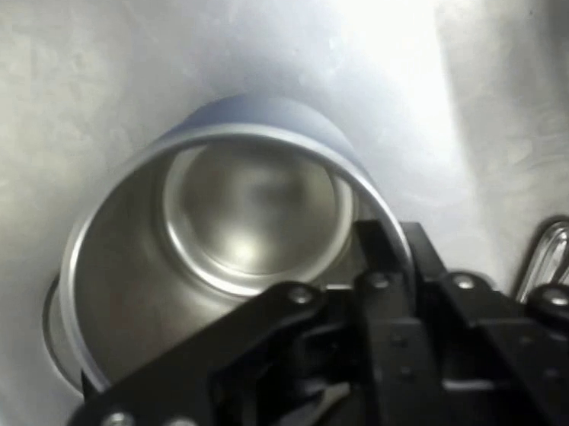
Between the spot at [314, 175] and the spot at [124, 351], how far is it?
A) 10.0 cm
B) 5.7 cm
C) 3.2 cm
A)
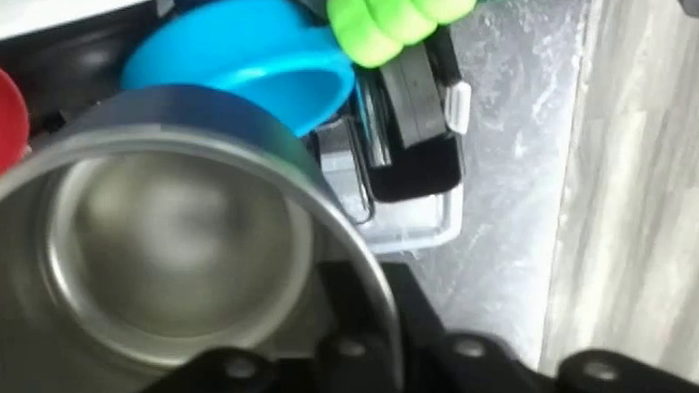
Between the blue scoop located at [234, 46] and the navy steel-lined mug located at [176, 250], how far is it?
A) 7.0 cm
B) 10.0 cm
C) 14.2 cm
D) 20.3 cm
C)
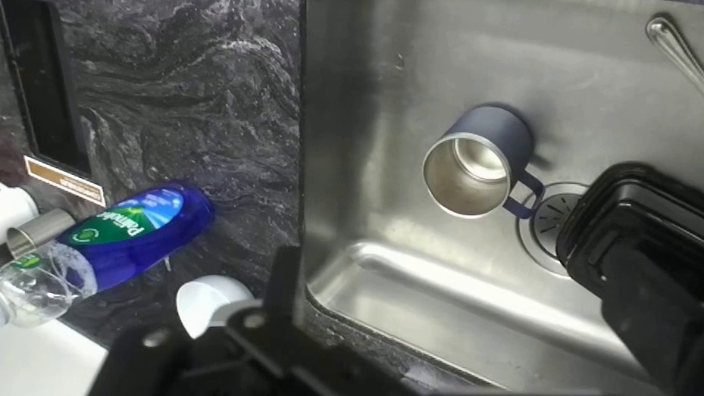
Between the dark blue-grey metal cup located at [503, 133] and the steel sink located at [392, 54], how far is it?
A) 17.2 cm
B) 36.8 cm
A)
